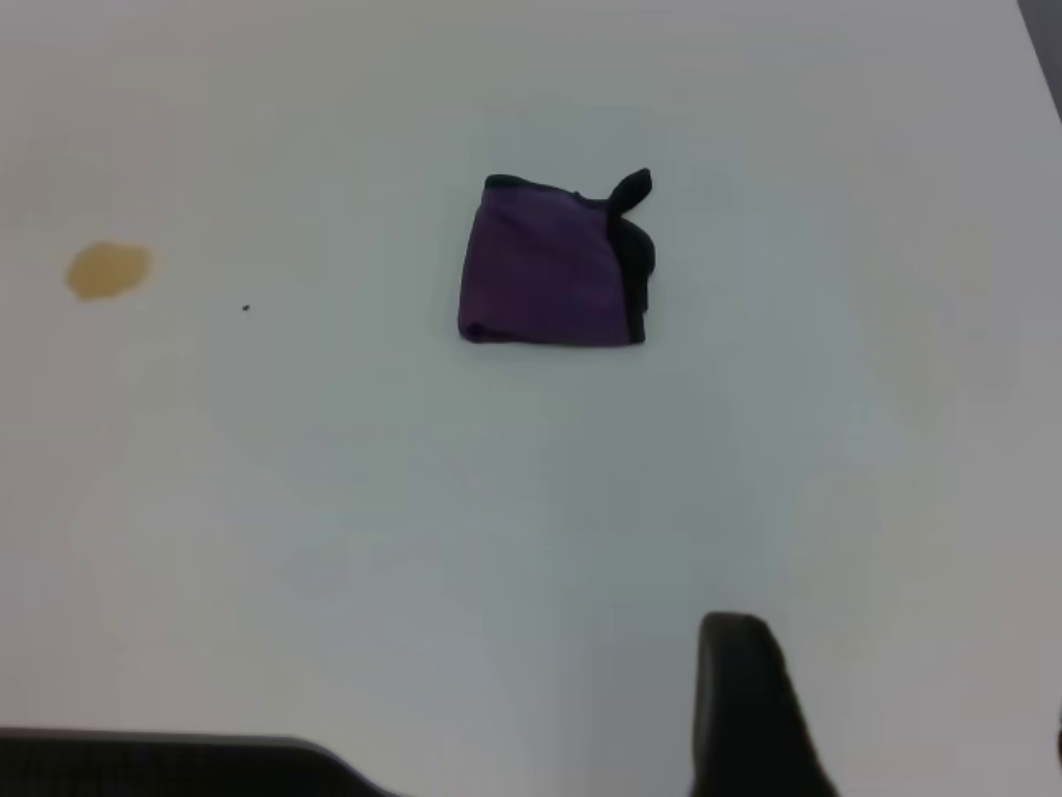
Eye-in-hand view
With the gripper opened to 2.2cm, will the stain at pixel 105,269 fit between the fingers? No
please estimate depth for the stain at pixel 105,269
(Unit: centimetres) 61.9
